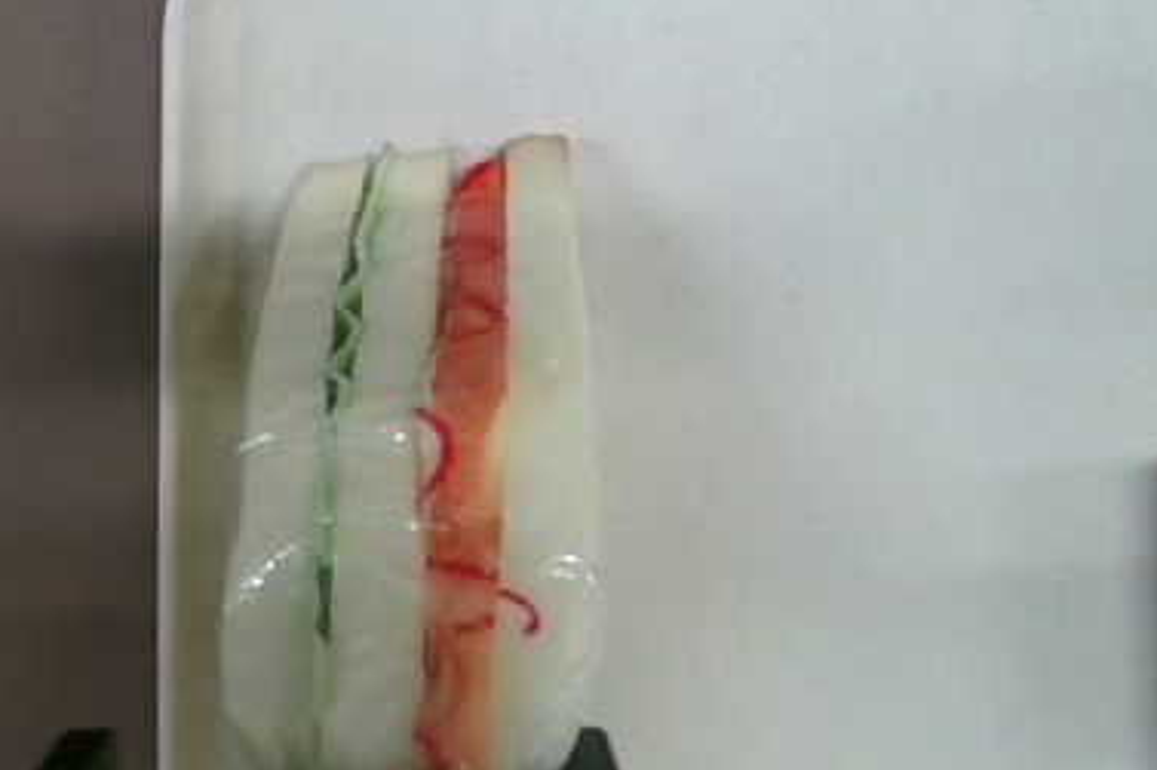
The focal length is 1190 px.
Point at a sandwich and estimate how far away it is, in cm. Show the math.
Position in the image: (421, 532)
Edges: (228, 570), (596, 589)
Size in the image = √((596 − 228)² + (589 − 570)²) = 368 px
Real size ≈ 4.4 cm
Depth = focal length × real size ÷ size in the image = 1190 × 4.4 ÷ 368 = 14.2 cm
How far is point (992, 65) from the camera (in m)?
0.21
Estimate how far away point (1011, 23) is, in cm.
21.1
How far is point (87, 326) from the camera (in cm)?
21.9
